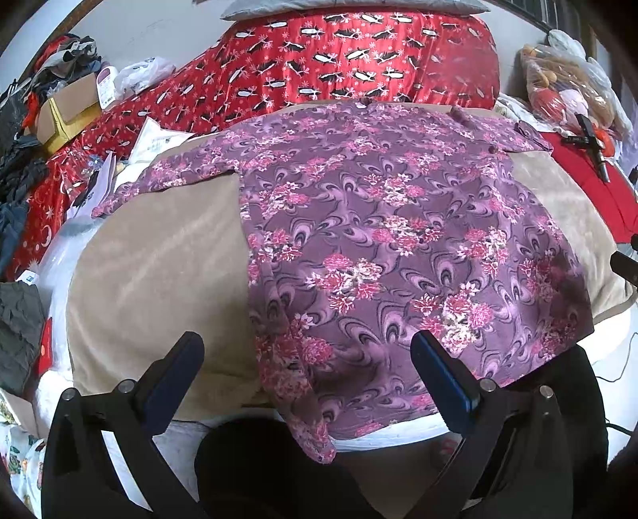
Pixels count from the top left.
Q: For this photo, is the spot at pixel [284, 63] or the spot at pixel [431, 164] closer to the camera?
A) the spot at pixel [284, 63] B) the spot at pixel [431, 164]
A: B
Q: what depth is the spot at pixel [130, 204] at
A) 340 millimeters B) 162 millimeters
A: A
Q: For this image, determine the depth of the spot at pixel [453, 284].
A) 364 millimeters B) 707 millimeters C) 188 millimeters D) 97 millimeters
A: C
Q: does the spot at pixel [510, 213] exceed 100 millimeters in distance from the camera
A) No B) Yes
A: B
Q: Which is nearest the camera out of the spot at pixel [383, 349] and the spot at pixel [502, 165]?
A) the spot at pixel [502, 165] B) the spot at pixel [383, 349]
A: B
Q: Estimate the true distance between the spot at pixel [453, 284] and the spot at pixel [284, 63].
A) 1271 millimeters B) 597 millimeters C) 2703 millimeters
A: B
